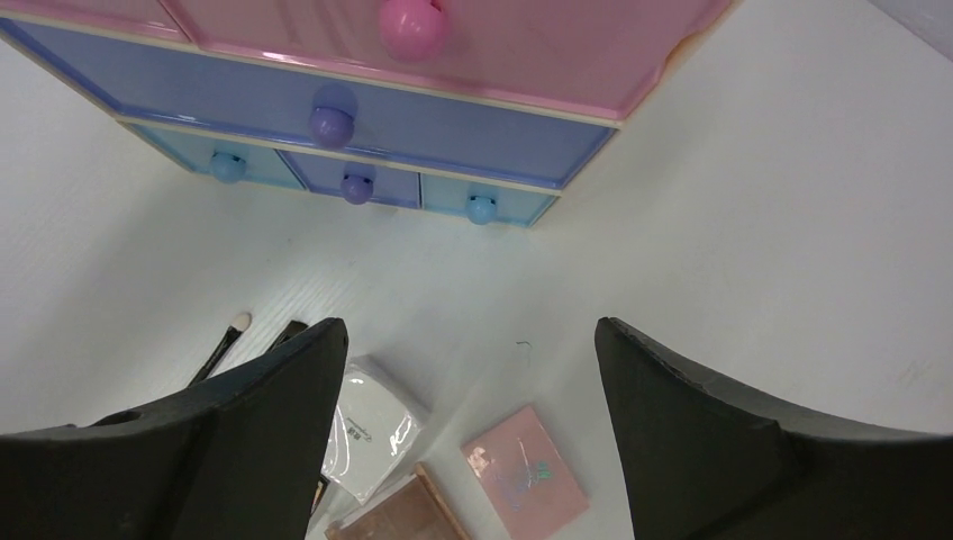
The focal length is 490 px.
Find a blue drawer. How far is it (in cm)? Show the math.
Pixel: (163, 84)
Edges: (53, 65), (586, 160)
Apparent size = sqrt((586 - 53)^2 + (160 - 65)^2) = 541 px
Actual size ≈ 22.1 cm
Depth = focal length * actual size / apparent size = 490 * 22.1 / 541 = 20.0 cm
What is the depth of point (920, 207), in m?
0.36
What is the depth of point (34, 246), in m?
0.30
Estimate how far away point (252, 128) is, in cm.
23.1
